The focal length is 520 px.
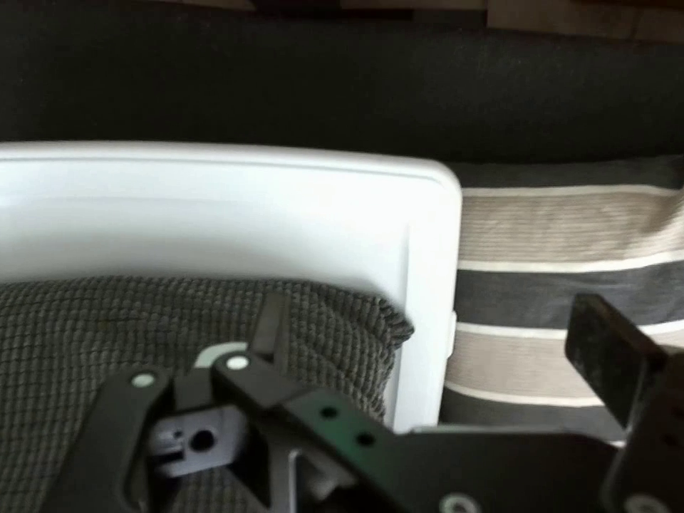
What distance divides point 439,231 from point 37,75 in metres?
0.550

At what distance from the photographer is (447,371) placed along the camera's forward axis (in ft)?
2.204

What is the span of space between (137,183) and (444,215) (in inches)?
13.10

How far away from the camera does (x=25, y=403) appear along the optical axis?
1.545 feet

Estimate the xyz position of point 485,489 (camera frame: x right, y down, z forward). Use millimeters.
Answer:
(22, 35, 79)

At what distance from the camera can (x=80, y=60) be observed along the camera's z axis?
663mm

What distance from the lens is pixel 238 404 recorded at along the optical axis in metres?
0.104

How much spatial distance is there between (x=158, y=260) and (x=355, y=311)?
0.755 ft

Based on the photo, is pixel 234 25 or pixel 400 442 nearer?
pixel 400 442

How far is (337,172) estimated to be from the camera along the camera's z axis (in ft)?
1.820

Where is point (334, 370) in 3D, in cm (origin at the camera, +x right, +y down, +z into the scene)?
(-0.8, 11.5, 52.4)

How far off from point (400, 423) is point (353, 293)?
18.5 cm

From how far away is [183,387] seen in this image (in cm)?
11.3

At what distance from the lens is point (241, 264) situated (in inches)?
23.14

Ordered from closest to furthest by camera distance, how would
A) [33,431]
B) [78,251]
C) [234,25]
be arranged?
[33,431] < [78,251] < [234,25]

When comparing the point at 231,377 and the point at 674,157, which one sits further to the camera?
the point at 674,157

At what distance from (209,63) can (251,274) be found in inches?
11.14

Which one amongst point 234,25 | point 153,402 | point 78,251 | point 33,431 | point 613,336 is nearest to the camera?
point 153,402

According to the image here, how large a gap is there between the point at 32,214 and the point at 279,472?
0.587m

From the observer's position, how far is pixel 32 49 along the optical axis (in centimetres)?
66.0

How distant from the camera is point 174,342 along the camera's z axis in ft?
1.661

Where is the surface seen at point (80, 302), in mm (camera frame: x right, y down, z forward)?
(-265, 47, 524)

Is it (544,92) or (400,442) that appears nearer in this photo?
(400,442)
